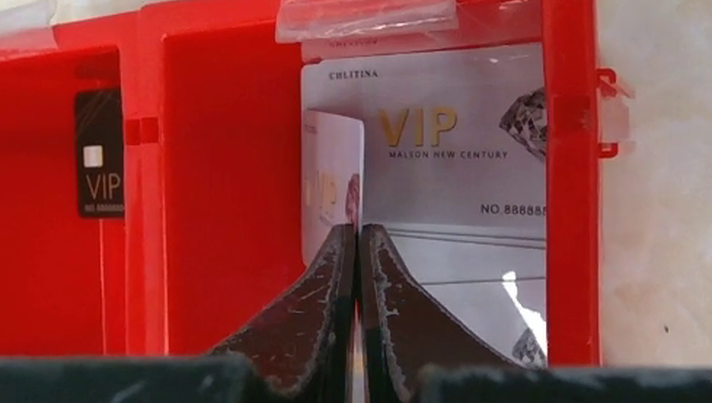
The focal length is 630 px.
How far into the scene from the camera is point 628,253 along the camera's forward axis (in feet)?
0.629

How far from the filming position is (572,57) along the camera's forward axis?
121 mm

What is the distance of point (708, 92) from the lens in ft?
0.580

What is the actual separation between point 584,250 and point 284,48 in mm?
128

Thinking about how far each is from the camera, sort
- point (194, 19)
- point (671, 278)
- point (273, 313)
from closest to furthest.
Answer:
point (273, 313), point (194, 19), point (671, 278)

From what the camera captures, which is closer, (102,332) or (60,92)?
(60,92)

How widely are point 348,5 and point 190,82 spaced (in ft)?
0.192

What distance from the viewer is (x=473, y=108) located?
0.193 m

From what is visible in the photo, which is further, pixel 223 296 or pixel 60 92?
pixel 60 92

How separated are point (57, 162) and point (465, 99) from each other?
181 millimetres

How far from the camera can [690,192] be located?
18.2 cm

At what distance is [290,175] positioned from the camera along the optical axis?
222 mm

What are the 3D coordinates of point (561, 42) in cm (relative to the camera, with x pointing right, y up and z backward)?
(4.1, 3.2, -12.2)

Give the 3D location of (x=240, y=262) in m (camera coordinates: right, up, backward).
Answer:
(-0.036, -0.019, -0.200)

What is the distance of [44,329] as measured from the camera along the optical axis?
0.278 meters

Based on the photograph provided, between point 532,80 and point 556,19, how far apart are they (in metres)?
0.063

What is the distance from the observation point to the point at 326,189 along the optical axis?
21.2 cm

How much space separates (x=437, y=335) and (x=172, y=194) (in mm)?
110

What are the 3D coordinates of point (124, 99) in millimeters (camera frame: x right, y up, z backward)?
(-66, 29, -181)

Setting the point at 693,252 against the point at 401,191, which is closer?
the point at 693,252

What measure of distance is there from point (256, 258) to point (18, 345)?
130 millimetres

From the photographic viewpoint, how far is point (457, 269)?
8.13 inches

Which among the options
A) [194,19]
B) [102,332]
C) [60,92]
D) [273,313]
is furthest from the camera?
[102,332]
